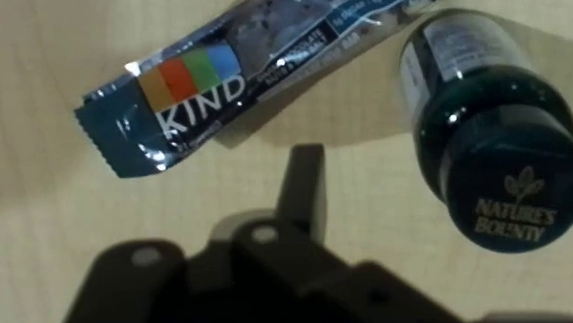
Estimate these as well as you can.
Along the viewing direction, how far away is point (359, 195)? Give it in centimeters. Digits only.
30.0
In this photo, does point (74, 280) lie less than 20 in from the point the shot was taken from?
yes
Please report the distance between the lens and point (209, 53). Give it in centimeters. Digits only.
26.1
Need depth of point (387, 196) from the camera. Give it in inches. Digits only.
11.8
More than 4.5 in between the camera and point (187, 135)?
yes
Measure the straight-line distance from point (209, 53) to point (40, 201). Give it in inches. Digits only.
4.3
